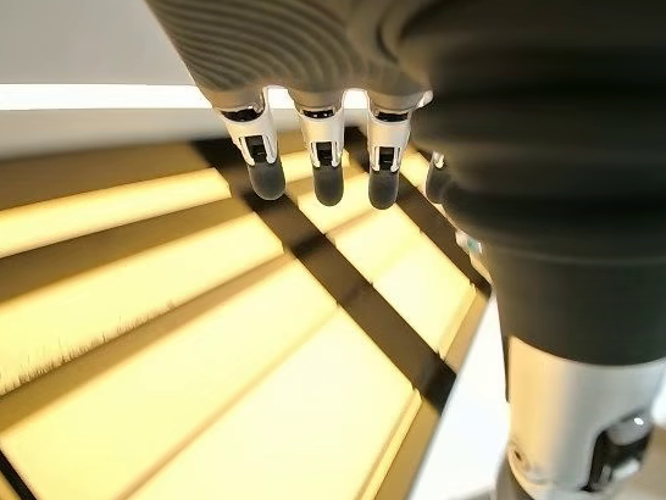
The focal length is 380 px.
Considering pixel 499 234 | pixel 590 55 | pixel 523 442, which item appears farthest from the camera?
pixel 523 442

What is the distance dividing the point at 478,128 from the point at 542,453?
0.335 feet

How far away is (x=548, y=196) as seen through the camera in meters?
0.060

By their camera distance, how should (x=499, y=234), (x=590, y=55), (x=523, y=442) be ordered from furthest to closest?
(x=523, y=442) → (x=499, y=234) → (x=590, y=55)

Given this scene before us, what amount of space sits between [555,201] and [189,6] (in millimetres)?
72

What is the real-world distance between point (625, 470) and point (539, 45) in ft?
0.412

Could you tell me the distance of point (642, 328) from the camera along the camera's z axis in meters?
0.071

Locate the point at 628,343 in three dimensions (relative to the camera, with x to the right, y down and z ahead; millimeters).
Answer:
(59, 19, 73)

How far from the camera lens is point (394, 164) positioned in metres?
0.176

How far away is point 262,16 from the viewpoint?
2.77 inches

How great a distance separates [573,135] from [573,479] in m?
0.116

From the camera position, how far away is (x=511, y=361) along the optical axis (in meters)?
0.096

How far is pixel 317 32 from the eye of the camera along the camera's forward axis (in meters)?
0.072

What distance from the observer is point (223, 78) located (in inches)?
3.68

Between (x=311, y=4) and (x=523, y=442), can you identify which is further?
(x=523, y=442)

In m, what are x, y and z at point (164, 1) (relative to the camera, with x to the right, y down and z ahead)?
(-0.030, -0.044, 0.072)

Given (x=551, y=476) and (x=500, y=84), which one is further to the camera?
(x=551, y=476)

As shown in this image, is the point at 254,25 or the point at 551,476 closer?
the point at 254,25

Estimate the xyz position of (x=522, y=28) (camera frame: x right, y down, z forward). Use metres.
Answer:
(0.023, -0.027, 0.048)

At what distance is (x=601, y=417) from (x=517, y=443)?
0.108ft

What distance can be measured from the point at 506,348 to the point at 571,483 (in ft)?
0.209

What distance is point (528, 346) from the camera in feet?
0.284

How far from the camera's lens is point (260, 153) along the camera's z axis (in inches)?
6.22
